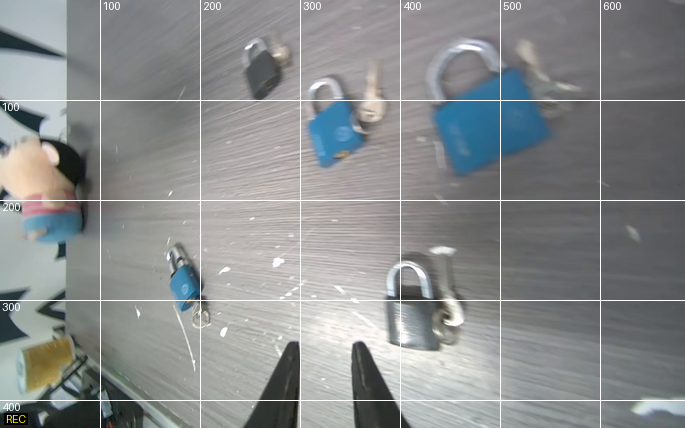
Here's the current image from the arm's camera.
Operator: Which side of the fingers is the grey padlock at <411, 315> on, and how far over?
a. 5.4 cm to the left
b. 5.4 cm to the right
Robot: b
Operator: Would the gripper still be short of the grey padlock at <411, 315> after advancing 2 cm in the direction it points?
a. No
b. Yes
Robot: b
